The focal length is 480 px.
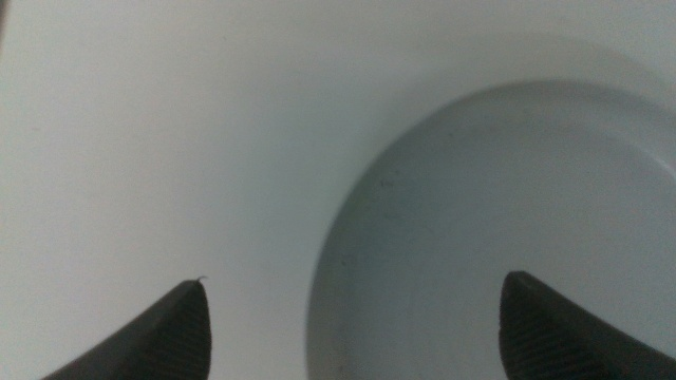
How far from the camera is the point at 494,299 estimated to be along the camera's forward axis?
0.620ft

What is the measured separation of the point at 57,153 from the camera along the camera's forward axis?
0.18m

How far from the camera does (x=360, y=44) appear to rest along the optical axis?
0.19 meters

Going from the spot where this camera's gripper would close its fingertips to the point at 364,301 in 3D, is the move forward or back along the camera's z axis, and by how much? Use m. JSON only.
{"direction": "forward", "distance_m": 0.067}

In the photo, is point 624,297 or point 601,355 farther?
point 624,297

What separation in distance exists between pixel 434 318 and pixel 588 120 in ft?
0.33

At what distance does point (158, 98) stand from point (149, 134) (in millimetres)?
14

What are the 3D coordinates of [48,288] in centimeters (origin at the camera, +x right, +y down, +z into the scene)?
(-11.0, 3.6, 17.9)

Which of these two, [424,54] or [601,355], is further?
[424,54]

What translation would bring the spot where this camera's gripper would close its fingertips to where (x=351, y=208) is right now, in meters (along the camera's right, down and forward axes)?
(-0.001, -0.022, 0.066)

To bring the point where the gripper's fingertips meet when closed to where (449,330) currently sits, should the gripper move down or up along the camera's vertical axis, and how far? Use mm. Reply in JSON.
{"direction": "down", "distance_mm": 26}

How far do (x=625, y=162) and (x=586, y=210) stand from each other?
1.02 inches

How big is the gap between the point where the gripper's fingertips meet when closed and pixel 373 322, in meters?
0.07

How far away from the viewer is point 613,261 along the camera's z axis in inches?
7.60

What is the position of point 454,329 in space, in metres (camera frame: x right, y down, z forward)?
(0.044, 0.054, 0.188)

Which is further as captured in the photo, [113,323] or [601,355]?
[113,323]

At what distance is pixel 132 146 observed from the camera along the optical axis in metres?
0.18

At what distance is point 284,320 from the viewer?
0.18m

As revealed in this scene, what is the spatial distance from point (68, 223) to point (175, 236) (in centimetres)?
4.0

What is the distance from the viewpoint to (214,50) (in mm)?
187

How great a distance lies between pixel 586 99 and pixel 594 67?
0.046 ft

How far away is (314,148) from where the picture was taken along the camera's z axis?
0.617 feet

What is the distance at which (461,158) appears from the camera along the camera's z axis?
7.50 inches

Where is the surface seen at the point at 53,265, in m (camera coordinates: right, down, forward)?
(-0.108, 0.027, 0.179)

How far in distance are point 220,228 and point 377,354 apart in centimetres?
7.8
